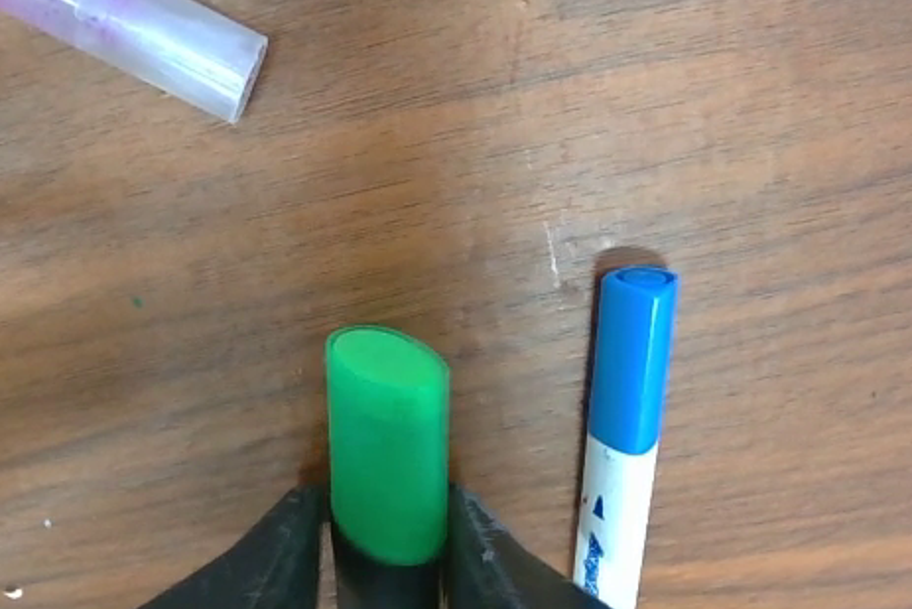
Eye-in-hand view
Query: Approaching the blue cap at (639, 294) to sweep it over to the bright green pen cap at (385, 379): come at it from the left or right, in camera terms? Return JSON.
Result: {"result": "right"}
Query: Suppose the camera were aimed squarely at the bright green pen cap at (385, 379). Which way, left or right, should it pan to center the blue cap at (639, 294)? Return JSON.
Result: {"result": "right"}
